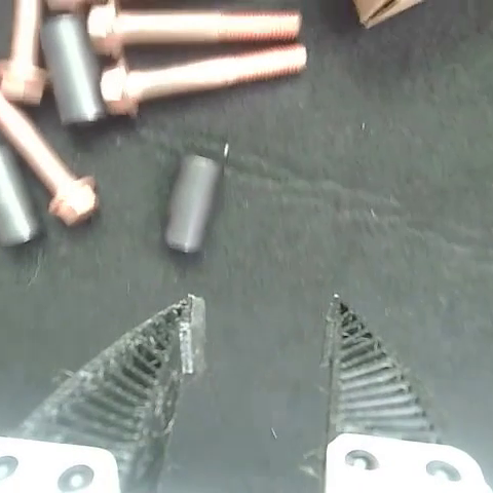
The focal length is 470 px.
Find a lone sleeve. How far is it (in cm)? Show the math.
Pixel: (192, 201)
Endpoints: (177, 249), (204, 156)
Apparent size = sqrt((204 - 177)**2 + (249 - 156)**2) = 97 px
Actual size ~ 4.1 cm
Distance = focal length * actual size / apparent size = 470 * 4.1 / 97 = 19.9 cm
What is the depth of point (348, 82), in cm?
18.5
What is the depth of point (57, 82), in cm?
17.7
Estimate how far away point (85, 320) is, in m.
0.209
